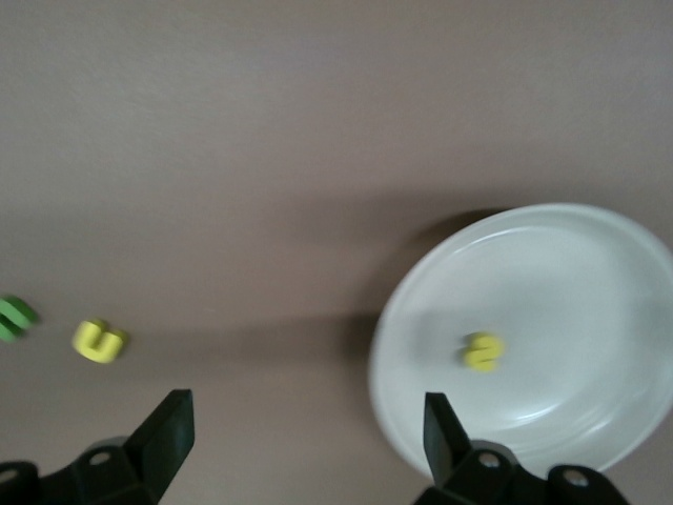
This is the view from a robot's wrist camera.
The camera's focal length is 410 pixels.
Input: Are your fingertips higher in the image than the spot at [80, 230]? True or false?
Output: False
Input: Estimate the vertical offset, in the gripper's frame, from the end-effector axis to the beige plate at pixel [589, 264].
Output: 4.2 cm up
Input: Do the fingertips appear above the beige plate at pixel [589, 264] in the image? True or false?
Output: False
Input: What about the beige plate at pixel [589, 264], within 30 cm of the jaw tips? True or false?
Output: True
